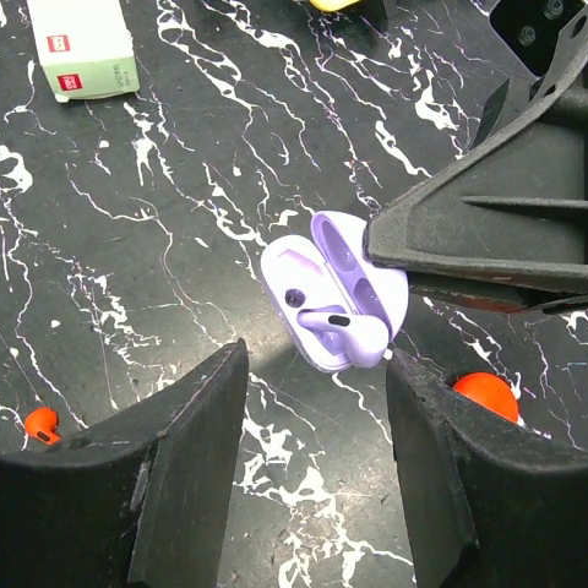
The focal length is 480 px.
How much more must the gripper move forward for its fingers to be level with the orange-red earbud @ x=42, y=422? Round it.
3 centimeters.
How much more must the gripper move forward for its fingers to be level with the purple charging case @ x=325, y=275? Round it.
3 centimeters.
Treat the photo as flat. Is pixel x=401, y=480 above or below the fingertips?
Below.
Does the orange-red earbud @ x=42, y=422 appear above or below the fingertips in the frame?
Below.
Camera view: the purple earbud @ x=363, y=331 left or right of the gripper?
Right.
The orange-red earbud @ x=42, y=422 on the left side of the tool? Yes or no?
Yes.
